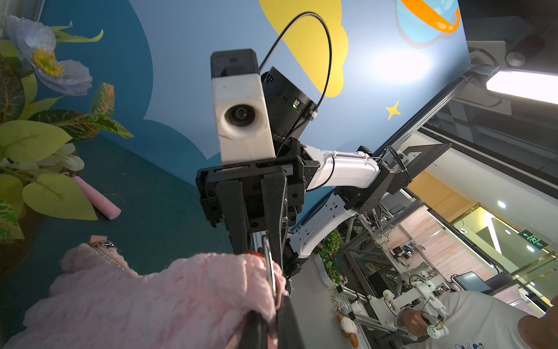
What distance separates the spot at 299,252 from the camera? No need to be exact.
2 ft.
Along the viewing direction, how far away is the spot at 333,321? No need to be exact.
2 ft.
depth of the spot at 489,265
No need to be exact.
6 ft.
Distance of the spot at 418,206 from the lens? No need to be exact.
7 ft.
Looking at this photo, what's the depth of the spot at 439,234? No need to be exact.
7 ft.
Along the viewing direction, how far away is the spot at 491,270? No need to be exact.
6 ft.
